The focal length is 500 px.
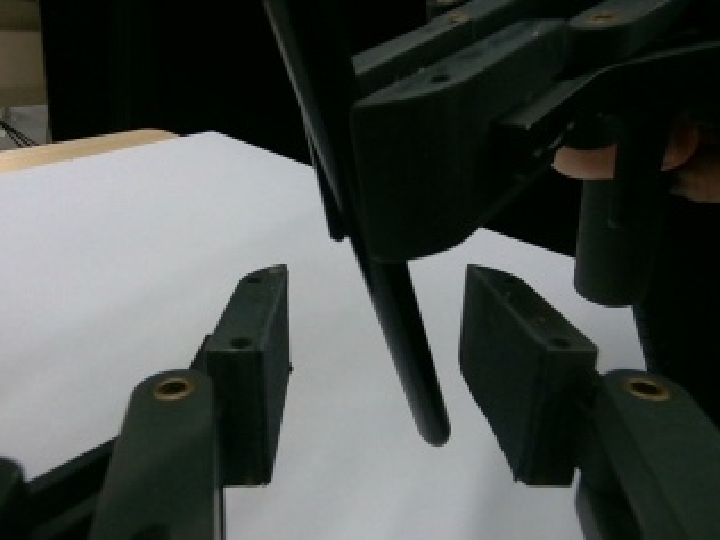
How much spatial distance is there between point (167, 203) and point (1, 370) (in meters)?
0.213

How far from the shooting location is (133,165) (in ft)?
1.507

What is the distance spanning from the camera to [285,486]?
0.201 metres

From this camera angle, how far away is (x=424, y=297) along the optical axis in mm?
359

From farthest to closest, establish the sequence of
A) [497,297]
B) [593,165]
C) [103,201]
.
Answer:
1. [103,201]
2. [593,165]
3. [497,297]

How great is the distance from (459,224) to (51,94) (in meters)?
1.521

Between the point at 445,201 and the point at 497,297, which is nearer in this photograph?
the point at 445,201

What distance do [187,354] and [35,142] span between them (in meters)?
1.751

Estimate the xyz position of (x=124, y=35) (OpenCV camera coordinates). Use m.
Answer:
(-0.591, -0.588, 1.208)

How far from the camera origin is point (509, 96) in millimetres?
70

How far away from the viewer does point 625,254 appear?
0.161 metres

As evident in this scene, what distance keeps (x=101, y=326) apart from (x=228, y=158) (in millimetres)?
309

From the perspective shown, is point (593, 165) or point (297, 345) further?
point (297, 345)

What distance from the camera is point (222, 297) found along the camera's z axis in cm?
30.8

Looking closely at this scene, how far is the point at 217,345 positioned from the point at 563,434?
5.4 cm

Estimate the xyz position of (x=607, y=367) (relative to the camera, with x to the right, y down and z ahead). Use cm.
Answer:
(16.0, 6.4, 32.7)

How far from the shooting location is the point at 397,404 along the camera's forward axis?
0.853 ft

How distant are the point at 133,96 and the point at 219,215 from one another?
1079mm

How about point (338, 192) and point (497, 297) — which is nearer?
point (338, 192)

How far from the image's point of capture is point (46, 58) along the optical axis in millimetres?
1211

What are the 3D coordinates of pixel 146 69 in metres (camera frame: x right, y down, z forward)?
(-0.542, -0.510, 1.231)

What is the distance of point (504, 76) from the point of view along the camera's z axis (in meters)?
0.067

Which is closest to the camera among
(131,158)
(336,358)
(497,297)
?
(497,297)
